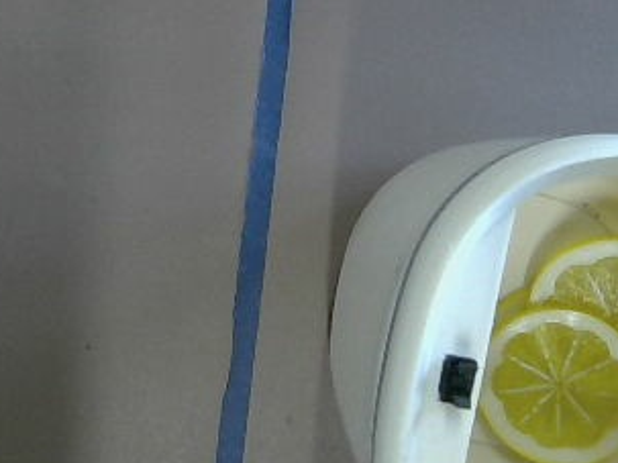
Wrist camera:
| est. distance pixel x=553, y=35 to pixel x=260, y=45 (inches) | 4.4 |
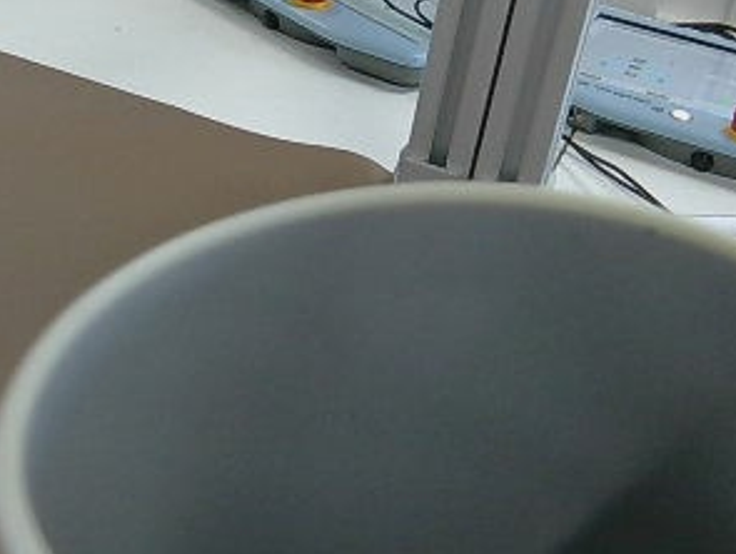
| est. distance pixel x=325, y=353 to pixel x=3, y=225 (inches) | 14.0 |
